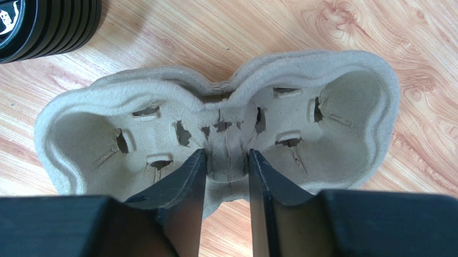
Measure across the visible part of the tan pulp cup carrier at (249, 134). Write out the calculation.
Physical span ≈ 21.1 cm
Edge pixels: (39, 158), (395, 119)
Span in the image = √((395 - 39)² + (158 - 119)²) = 358 px
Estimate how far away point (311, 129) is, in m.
0.180
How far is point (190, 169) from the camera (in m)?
0.105
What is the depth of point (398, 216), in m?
0.032
